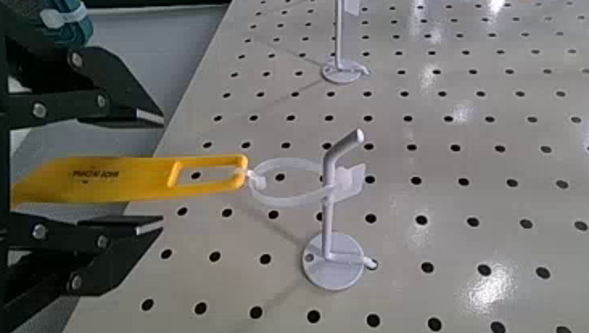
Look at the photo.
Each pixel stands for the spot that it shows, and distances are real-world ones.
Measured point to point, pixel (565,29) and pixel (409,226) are 26.9 centimetres apart.
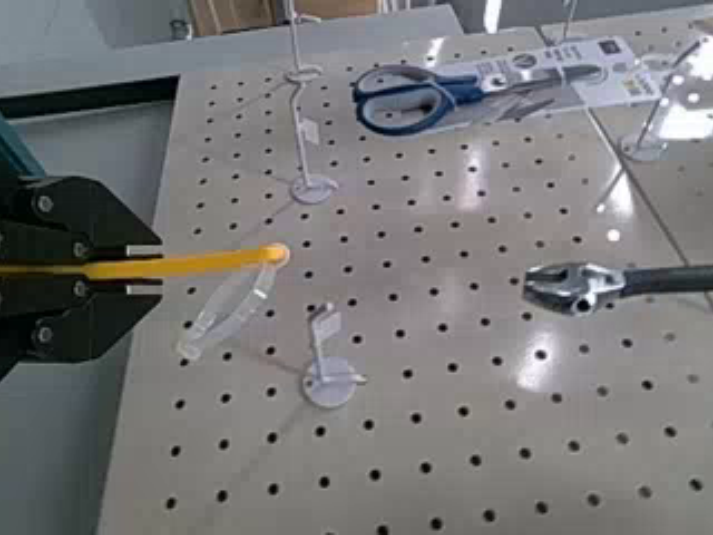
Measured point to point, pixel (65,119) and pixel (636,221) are 59.0 centimetres apart.
